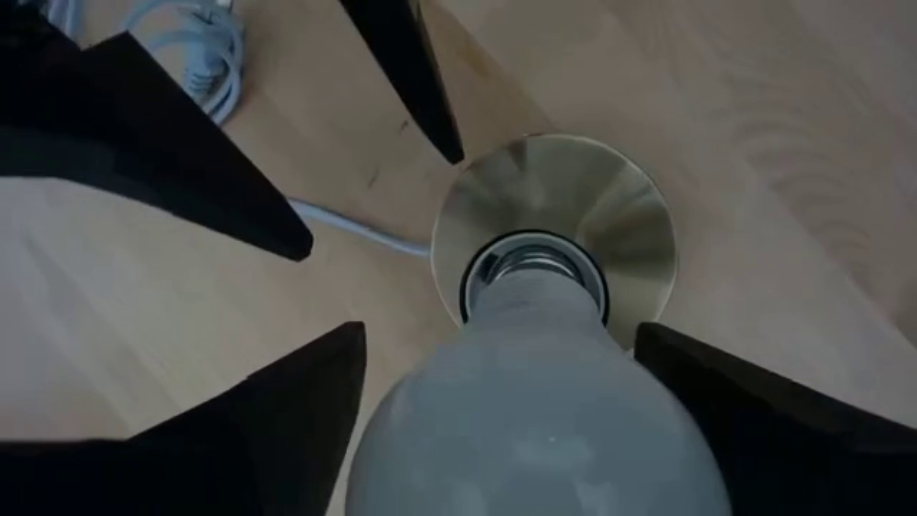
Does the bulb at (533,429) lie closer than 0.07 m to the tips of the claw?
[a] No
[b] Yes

b

